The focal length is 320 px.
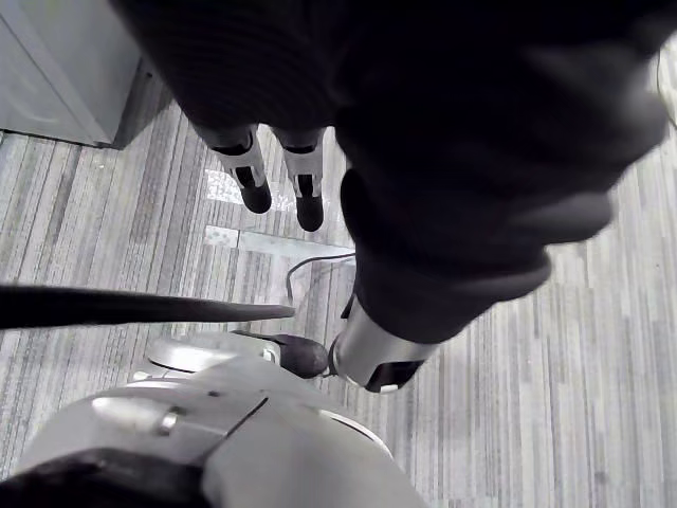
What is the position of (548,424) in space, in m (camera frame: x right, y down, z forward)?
(0.454, 0.357, 0.722)

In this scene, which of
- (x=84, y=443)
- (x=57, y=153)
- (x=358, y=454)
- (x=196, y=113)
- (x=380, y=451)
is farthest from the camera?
(x=57, y=153)

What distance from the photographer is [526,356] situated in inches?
28.94

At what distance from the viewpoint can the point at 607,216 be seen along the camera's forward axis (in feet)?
0.21

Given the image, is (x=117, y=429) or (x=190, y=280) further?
(x=190, y=280)

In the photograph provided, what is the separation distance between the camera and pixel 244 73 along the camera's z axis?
0.229ft

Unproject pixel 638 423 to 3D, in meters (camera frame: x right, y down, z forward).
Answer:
(0.734, 0.396, 0.800)

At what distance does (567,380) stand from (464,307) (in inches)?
34.32

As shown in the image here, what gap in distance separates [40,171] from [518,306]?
0.97 metres

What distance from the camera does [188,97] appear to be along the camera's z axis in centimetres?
8.5

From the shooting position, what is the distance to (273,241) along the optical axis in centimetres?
61.6

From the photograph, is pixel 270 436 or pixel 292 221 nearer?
pixel 270 436

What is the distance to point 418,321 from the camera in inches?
3.80

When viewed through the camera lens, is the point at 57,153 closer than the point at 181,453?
No

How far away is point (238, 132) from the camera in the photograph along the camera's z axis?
117 millimetres

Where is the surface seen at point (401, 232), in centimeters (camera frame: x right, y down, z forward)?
(1.2, -0.7, 6.8)

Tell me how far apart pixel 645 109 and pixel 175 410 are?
17.5 cm

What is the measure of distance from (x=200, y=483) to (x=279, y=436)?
0.129 feet

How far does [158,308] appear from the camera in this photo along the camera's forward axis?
8.0 centimetres

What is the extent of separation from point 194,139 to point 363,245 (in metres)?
0.65

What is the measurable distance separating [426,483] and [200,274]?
1.915 ft

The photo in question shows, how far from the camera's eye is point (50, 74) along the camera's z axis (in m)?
0.41

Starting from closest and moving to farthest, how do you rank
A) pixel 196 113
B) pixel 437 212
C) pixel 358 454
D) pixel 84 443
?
pixel 437 212 → pixel 196 113 → pixel 84 443 → pixel 358 454
